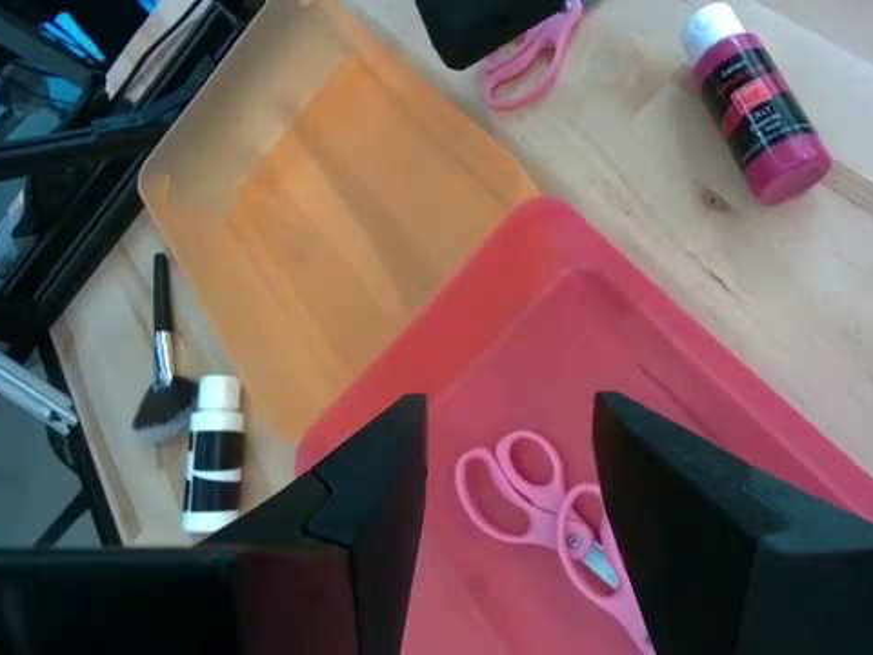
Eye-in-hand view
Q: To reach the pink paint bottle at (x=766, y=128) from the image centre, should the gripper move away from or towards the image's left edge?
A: away from
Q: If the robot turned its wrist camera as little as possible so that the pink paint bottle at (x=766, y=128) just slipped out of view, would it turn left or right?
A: left
